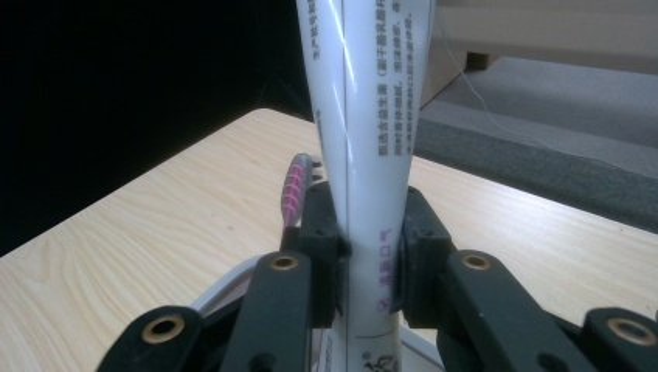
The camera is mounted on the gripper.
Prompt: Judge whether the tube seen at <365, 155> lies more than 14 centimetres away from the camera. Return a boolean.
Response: false

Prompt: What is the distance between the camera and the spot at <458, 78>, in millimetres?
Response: 1981

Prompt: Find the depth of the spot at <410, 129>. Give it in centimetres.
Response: 8.0

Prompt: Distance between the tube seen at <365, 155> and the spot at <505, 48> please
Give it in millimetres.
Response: 1588

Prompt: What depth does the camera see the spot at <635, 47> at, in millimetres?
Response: 1113

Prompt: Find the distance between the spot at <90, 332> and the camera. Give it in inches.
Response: 11.1

